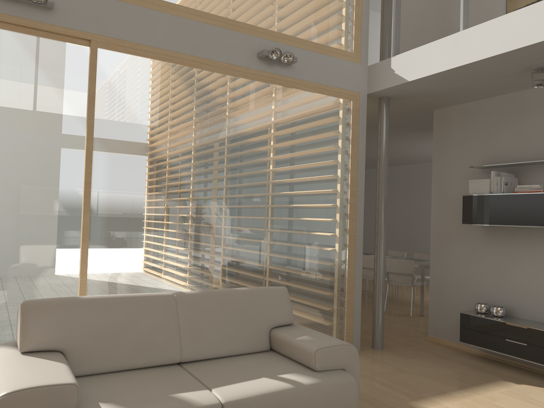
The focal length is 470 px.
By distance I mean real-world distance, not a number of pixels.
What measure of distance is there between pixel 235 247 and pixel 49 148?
1.69 metres

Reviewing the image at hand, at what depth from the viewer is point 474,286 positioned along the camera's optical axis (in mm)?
5031

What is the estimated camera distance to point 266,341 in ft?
10.7

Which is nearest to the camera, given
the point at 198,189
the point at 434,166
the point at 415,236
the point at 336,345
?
the point at 336,345

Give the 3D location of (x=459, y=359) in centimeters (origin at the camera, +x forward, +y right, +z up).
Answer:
(471, 187, -156)

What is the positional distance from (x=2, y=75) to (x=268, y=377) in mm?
2708

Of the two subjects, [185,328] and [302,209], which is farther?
[302,209]

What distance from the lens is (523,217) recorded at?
14.1 feet

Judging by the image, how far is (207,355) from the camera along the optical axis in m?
3.00

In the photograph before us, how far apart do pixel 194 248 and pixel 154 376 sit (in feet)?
4.66

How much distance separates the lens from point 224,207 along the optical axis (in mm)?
4124

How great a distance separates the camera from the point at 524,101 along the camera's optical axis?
466 centimetres

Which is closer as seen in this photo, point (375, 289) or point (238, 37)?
point (238, 37)

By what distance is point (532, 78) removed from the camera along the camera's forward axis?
396 cm

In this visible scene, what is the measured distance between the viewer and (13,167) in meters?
3.30

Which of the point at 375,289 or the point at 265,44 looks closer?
the point at 265,44

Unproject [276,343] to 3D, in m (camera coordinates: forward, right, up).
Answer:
(3.21, 0.03, -0.95)

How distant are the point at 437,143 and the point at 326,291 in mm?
2274

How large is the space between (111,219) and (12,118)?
38.4 inches

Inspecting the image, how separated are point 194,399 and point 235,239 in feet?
6.27

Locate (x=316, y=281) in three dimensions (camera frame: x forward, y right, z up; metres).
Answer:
(4.63, 0.44, -0.77)

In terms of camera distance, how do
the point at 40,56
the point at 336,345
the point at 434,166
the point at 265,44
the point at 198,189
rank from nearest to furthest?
the point at 336,345
the point at 40,56
the point at 198,189
the point at 265,44
the point at 434,166

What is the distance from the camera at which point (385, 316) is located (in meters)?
6.78
